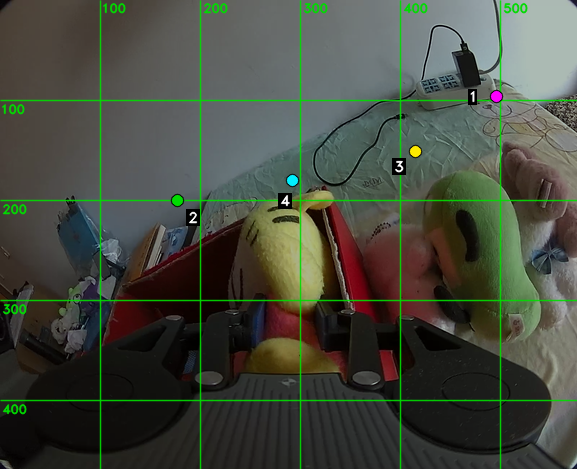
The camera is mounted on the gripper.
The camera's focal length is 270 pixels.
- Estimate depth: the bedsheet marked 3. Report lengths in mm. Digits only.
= 385
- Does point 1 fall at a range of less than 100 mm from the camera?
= no
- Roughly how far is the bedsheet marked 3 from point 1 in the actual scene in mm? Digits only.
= 237
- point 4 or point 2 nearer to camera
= point 4
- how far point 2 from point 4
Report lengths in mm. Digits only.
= 381
